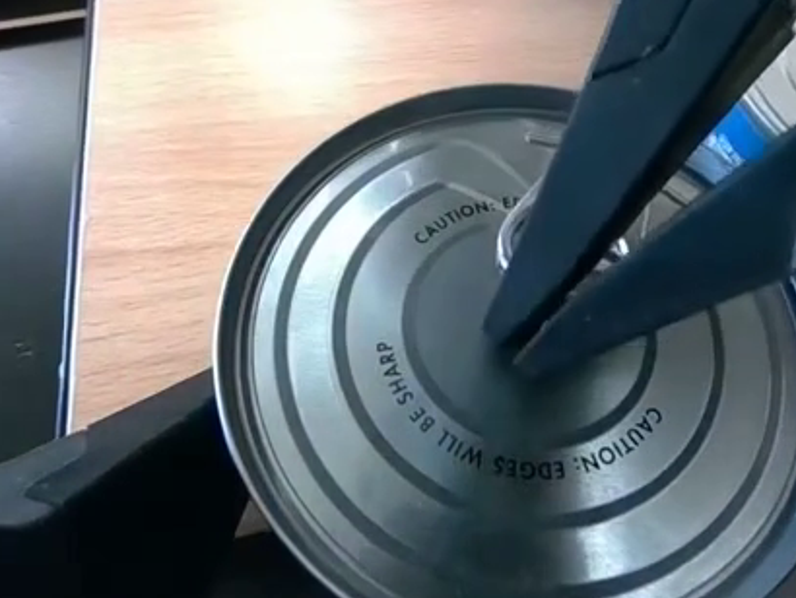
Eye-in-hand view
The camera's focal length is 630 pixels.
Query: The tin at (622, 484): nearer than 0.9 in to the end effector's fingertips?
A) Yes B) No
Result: B) No
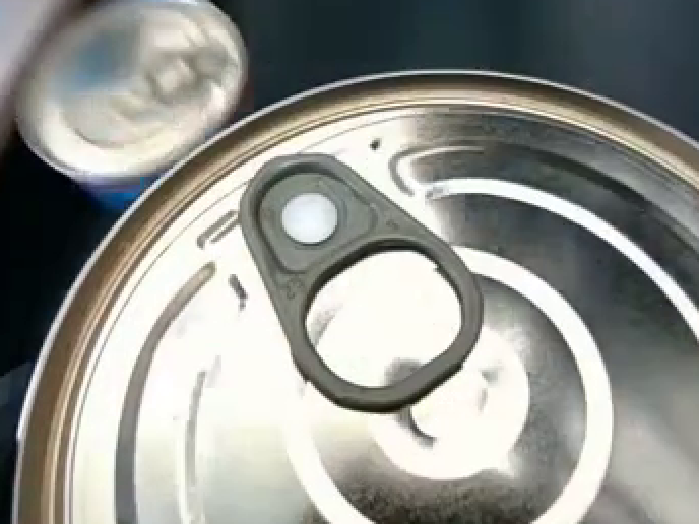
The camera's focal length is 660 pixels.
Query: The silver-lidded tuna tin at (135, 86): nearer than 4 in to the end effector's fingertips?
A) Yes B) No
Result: B) No
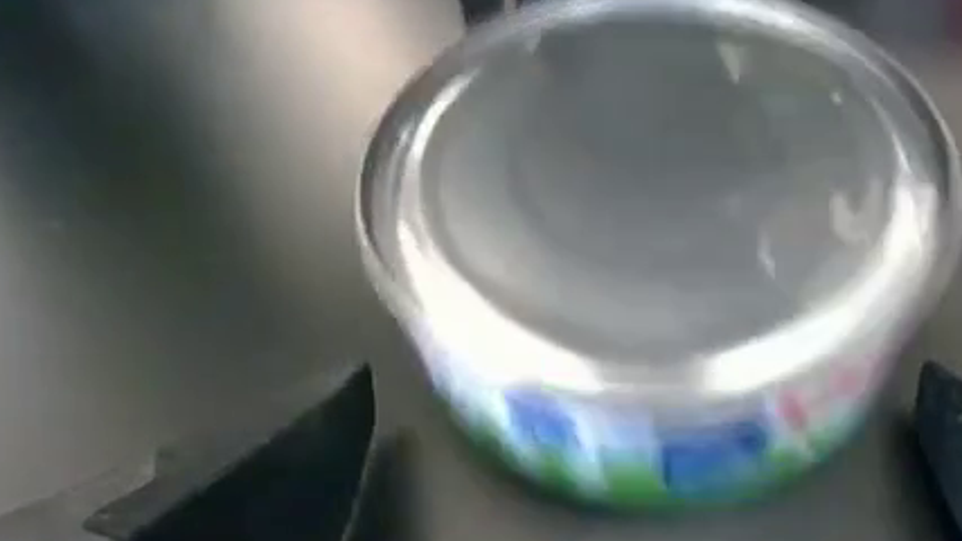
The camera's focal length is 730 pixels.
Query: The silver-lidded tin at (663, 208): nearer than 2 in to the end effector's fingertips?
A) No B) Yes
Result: B) Yes
